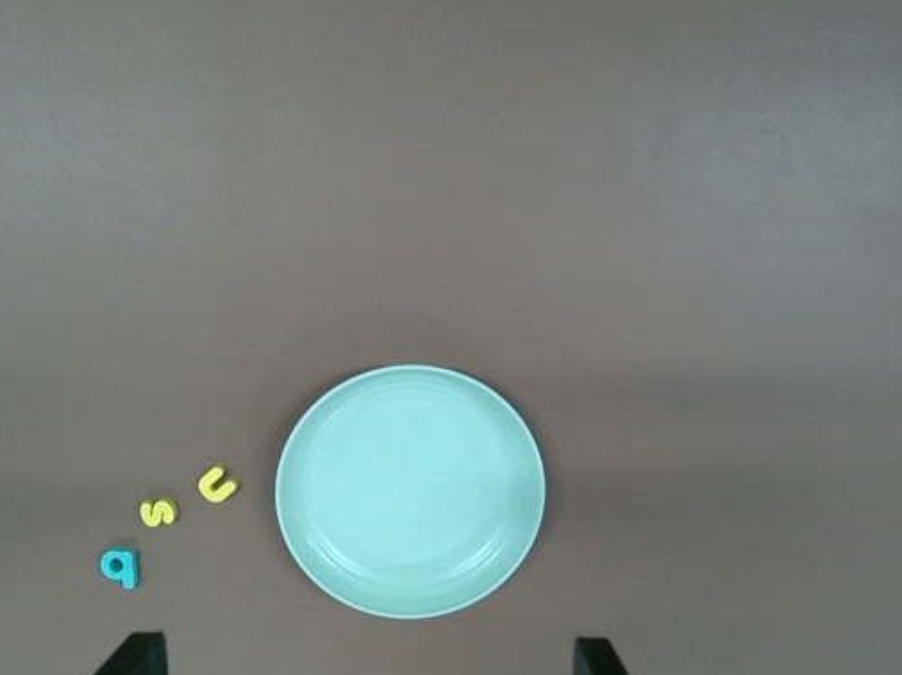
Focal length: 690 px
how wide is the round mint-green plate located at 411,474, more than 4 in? Yes
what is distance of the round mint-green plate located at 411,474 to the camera That's 0.53 m.
